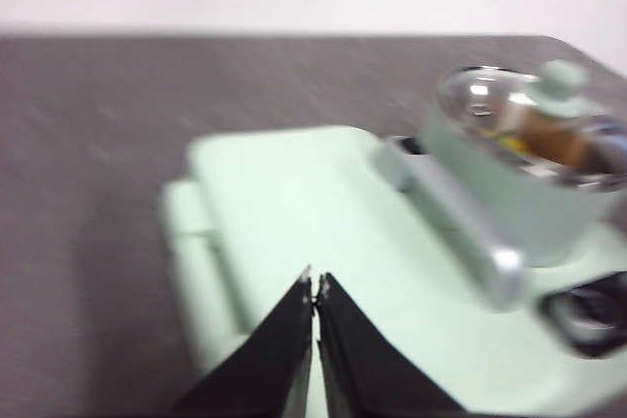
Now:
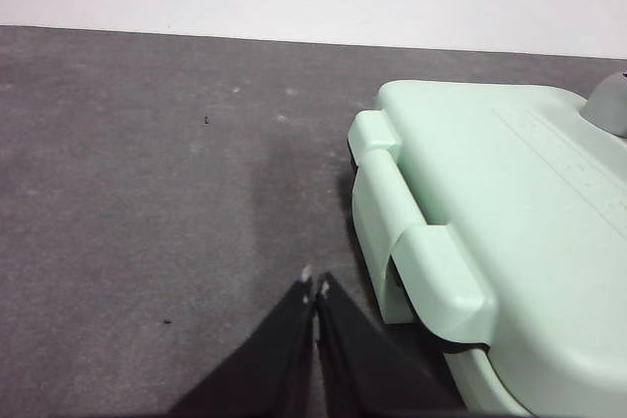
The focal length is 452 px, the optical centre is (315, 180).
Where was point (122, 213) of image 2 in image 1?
out of view
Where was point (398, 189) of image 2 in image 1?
[208, 289]
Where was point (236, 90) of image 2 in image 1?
[46, 119]
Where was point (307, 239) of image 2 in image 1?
[135, 314]
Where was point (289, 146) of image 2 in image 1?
[112, 193]
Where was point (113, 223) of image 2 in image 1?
out of view
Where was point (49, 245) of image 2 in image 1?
out of view
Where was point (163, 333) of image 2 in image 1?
out of view
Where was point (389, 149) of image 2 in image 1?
[202, 234]
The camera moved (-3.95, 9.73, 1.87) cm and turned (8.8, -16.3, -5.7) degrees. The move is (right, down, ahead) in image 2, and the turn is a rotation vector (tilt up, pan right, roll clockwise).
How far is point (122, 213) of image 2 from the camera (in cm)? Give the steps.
In image 1: out of view, so can't triangulate
Estimated depth: about 32.0 cm
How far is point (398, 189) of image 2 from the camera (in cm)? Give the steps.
In image 1: (208, 289)
Lens distortion: small
Corrected for the turn = (208, 289) rotated by (-8.8, 16.3, 5.7) degrees = (323, 356)
Parallax in y = 356 - 189 = 167 px
Pixels from centre = 356 - 180 = 176 px
Depth = (focal length * move down - pixels from centre * move ahead) / parallax = (452 * 9.73 - 176 * 1.87) / 167 = (4397.96 - 329.12) / 167 = 4068.84 / 167 = 24.4 cm
